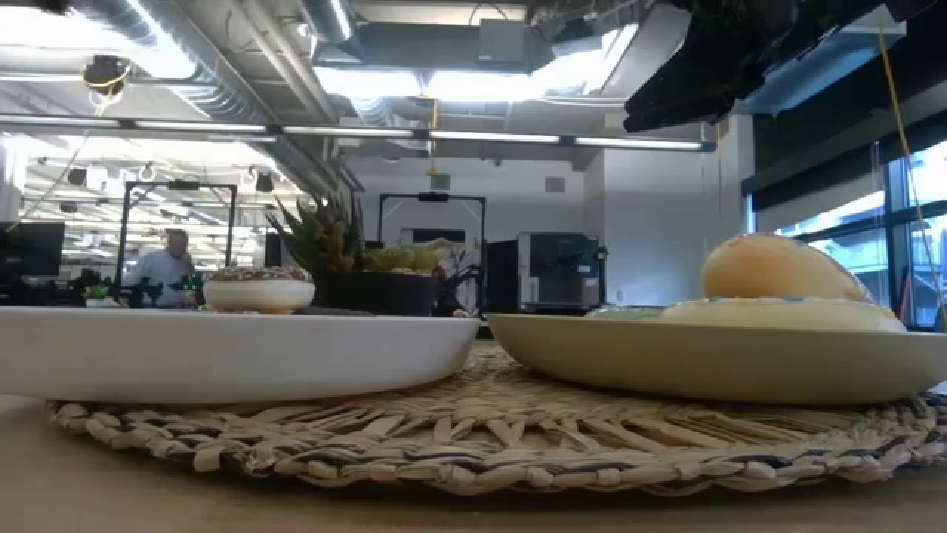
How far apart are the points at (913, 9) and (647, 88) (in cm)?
19.1
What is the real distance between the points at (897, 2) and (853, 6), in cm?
4.9
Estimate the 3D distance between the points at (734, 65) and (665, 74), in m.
0.047
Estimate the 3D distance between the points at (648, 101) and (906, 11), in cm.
19.3
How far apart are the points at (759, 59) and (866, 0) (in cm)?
11.3
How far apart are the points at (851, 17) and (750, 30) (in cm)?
8.4
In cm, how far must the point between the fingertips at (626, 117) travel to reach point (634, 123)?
2.2
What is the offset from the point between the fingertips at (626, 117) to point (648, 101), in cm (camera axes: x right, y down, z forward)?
0.7, -0.2, -3.2
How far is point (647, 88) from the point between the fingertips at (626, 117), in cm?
3.5
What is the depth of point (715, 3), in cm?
37.3
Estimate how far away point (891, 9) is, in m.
0.361
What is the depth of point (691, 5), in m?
0.396
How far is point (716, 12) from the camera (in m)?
0.381
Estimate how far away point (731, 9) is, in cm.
34.8
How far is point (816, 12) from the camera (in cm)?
33.7
